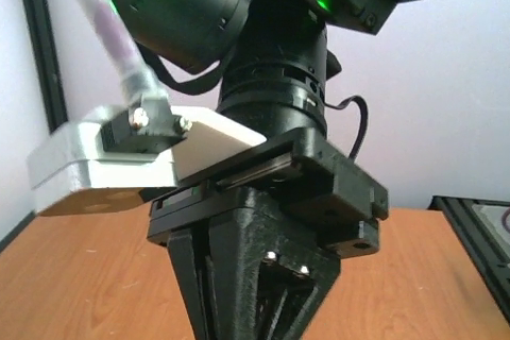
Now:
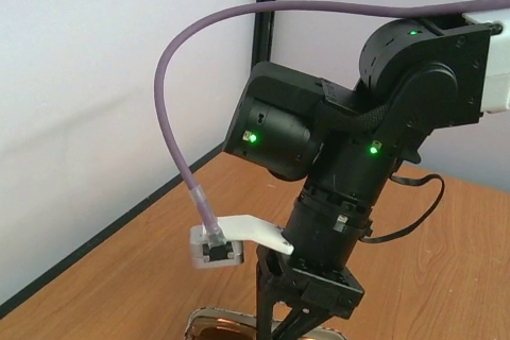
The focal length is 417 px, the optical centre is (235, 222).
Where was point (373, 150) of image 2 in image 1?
moved
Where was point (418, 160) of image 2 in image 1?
moved
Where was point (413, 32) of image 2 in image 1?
moved
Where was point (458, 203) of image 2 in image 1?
hidden
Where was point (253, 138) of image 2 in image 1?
moved
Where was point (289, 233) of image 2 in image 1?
moved
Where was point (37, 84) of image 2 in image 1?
out of view
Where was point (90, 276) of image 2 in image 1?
out of view
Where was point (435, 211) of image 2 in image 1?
hidden
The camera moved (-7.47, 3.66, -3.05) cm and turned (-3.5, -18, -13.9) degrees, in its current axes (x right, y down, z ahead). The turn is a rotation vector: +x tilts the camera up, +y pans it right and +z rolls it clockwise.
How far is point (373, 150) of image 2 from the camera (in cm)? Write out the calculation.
Match in image 1: it moved, so can't triangulate
Depth ~ 28.3 cm
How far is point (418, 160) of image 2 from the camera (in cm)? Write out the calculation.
Match in image 1: it moved, so can't triangulate
Depth ~ 28.2 cm
